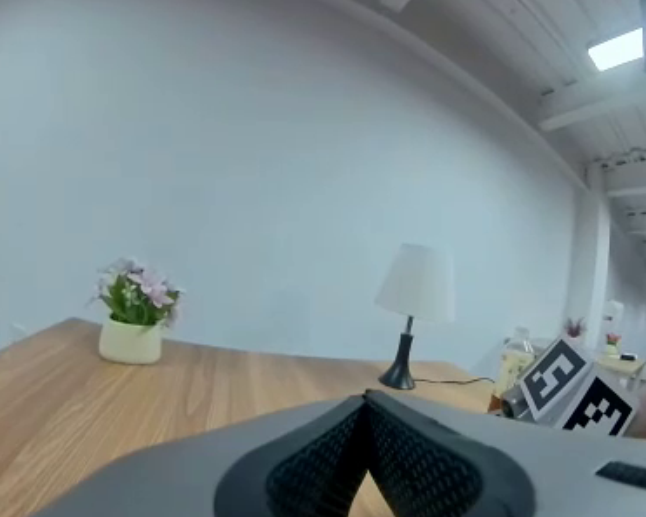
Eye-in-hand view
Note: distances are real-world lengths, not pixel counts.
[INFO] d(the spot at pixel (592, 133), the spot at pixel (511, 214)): 5.1 feet
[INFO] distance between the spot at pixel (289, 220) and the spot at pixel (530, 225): 6.6 feet
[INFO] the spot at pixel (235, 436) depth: 0.2 feet
